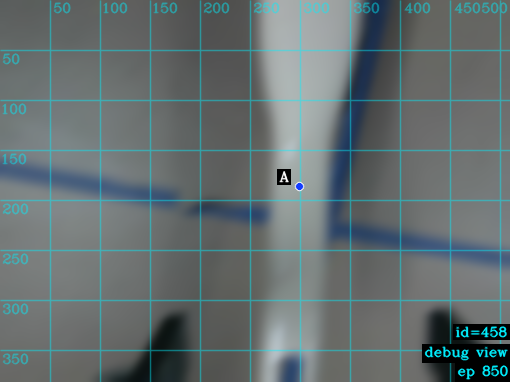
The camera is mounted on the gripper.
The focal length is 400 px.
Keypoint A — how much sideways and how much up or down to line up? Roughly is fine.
left 0 in, up 2 in

